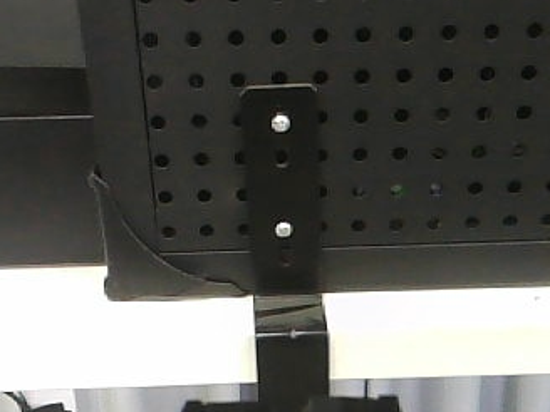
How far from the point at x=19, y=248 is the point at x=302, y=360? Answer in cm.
Looks like 14.7 cm.
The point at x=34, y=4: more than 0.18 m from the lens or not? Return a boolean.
true
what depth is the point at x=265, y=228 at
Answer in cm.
Approximately 34.3 cm.
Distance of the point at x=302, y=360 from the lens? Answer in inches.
Looks like 13.2 in.
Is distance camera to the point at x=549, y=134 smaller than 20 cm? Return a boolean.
false
